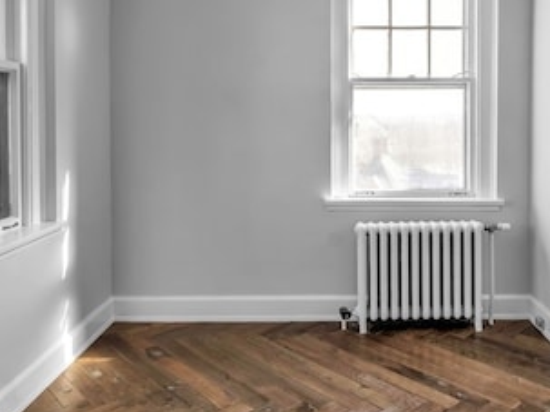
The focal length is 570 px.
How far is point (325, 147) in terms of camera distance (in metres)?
3.66

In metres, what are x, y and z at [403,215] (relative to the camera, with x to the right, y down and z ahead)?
(0.84, 0.05, 3.65)

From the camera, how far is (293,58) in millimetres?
3575

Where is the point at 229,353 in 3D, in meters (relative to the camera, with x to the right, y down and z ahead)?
(-0.24, 0.81, 3.34)

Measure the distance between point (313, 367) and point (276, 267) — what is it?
2.71ft

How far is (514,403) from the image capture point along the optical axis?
8.77 ft

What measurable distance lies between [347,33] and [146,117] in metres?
1.41

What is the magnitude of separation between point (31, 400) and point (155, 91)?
1847 millimetres

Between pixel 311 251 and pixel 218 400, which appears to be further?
pixel 311 251

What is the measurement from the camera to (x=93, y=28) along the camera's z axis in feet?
11.1

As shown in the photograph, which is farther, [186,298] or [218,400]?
[186,298]

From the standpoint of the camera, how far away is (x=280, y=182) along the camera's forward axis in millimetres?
3705

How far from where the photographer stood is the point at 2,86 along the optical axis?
2759 mm

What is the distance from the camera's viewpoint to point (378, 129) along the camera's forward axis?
12.1 ft

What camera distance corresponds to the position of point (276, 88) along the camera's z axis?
11.8ft

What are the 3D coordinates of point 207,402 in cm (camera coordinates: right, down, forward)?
(-30, 90, 281)

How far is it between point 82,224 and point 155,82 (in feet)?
3.23

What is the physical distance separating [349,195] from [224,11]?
1436mm

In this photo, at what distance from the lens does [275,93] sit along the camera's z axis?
3.62m

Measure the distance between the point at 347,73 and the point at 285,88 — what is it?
0.41 meters

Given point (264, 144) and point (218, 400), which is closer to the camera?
point (218, 400)
